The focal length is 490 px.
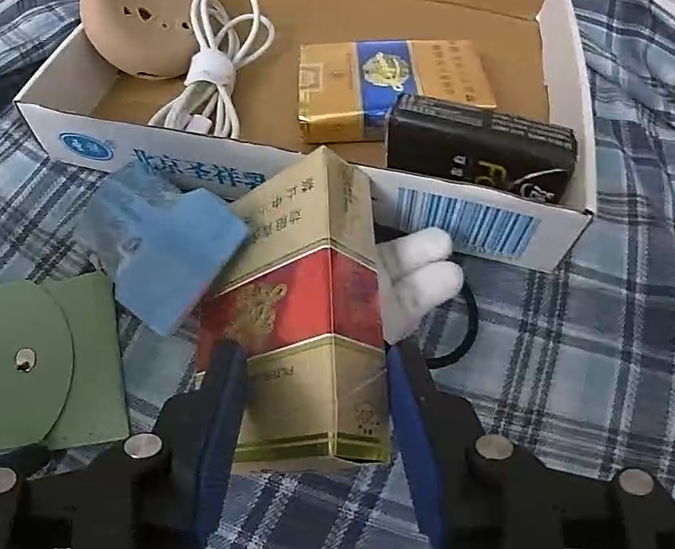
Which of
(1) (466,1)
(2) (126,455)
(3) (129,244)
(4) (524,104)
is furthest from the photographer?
(1) (466,1)

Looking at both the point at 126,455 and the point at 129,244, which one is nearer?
the point at 126,455

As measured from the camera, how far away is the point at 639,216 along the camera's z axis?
18.6 centimetres

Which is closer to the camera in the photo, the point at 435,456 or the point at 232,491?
the point at 435,456

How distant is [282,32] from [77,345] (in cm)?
19.8

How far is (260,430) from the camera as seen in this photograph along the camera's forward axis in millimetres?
116

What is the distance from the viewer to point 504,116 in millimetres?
150

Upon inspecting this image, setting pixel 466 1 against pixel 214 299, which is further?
pixel 466 1

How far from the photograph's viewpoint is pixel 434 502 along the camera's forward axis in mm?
74

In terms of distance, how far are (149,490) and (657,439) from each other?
165 millimetres

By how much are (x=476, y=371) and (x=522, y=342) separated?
0.021 m

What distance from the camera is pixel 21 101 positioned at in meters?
0.177

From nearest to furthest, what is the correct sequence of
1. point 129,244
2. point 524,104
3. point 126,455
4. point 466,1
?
1. point 126,455
2. point 129,244
3. point 524,104
4. point 466,1

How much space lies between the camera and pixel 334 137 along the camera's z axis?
8.00 inches

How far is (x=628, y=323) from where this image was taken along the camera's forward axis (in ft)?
0.546

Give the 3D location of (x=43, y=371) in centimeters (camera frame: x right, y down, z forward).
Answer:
(-10.8, 3.8, 15.6)

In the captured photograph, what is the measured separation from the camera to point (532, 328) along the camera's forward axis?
16.7 centimetres

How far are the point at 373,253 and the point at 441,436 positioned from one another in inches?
2.53

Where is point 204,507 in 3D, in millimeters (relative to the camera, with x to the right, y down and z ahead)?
(-21, 39, 73)

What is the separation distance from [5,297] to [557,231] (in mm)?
211

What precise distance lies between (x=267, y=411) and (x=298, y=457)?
0.052 ft

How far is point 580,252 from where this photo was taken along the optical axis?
0.599 feet

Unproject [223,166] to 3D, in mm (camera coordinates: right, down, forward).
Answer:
(-42, -39, 173)
